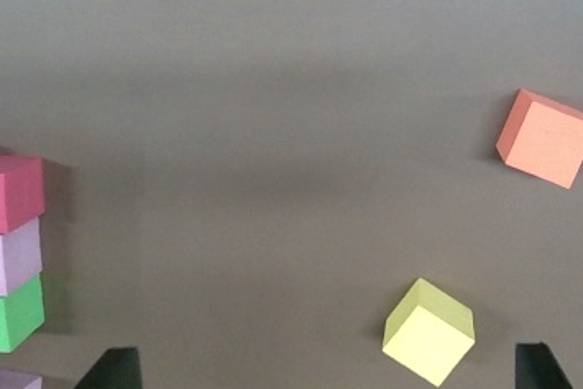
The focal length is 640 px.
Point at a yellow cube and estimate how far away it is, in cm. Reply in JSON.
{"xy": [427, 338], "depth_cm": 57.9}
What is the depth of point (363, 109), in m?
0.596
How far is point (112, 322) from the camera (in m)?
0.672
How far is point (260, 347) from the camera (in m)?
0.662
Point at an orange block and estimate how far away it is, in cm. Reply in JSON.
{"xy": [544, 138], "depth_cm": 52.6}
